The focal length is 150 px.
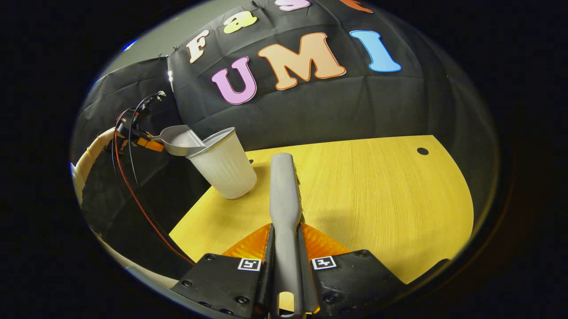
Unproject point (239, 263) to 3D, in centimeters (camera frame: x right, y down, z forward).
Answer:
(-2.8, 7.0, 6.3)

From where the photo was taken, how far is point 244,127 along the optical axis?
0.752 metres

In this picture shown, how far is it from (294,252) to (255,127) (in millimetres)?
732

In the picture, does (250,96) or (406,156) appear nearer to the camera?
(406,156)

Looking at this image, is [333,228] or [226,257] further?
[333,228]

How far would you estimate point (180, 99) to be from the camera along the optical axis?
0.747 metres

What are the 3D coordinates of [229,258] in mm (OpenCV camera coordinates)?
(-36, 70, 66)

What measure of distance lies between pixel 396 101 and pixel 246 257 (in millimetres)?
743

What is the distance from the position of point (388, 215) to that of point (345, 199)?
0.443 feet

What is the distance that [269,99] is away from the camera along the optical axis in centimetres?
62.4

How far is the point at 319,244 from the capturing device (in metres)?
0.091

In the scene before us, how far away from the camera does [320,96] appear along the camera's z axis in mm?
548

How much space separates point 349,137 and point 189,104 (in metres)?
1.053

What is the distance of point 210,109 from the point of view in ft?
2.408

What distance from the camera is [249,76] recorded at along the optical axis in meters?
0.565

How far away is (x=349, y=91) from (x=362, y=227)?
57.5 centimetres

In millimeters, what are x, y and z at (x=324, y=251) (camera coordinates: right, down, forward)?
(28, 72, 80)

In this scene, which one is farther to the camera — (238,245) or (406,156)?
(406,156)

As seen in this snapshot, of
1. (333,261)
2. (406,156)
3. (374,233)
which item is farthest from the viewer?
(406,156)

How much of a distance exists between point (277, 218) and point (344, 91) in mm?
616

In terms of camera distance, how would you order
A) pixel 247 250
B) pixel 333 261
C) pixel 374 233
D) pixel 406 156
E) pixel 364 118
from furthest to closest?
pixel 364 118, pixel 406 156, pixel 374 233, pixel 247 250, pixel 333 261

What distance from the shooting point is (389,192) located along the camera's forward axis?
31.0 cm

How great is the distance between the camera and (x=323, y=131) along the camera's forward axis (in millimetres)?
644
